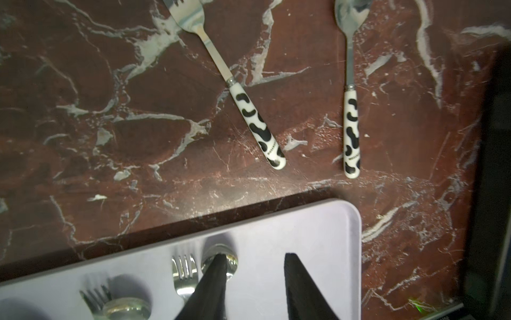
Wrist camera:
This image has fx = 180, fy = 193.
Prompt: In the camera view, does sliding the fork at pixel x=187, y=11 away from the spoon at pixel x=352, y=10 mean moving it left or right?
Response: left

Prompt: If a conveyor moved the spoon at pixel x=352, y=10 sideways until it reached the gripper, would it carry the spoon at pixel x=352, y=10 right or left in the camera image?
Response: left

